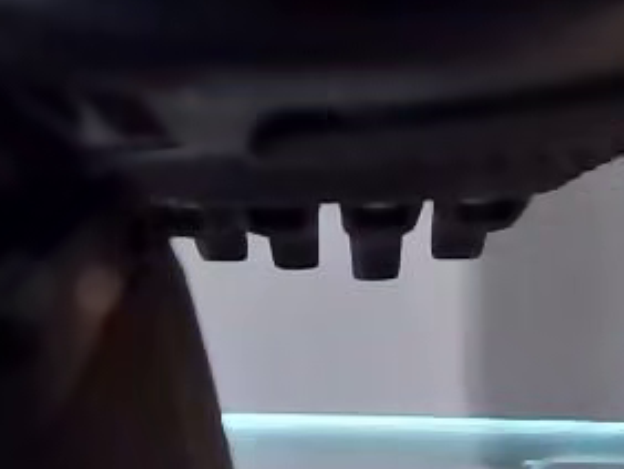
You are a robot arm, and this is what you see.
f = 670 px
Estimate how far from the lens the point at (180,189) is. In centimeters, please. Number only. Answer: 6.0
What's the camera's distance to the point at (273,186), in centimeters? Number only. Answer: 6.2
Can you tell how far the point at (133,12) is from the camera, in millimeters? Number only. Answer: 52
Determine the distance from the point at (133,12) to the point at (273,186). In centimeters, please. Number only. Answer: 1.9
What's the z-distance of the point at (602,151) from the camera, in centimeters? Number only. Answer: 6.6
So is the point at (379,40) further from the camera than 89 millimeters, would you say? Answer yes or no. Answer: No.
